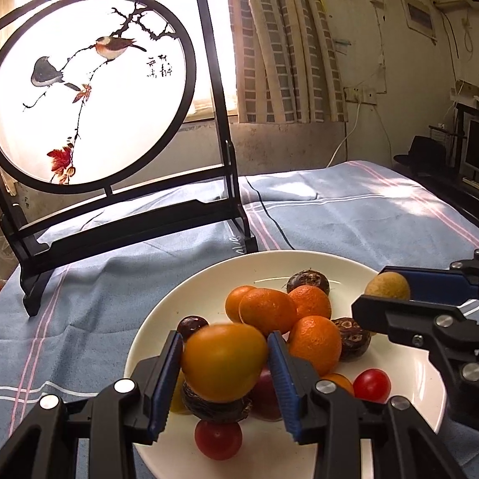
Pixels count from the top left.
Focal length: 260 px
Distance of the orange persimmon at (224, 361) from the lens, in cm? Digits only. 9.7
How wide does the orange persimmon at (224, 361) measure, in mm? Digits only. 35
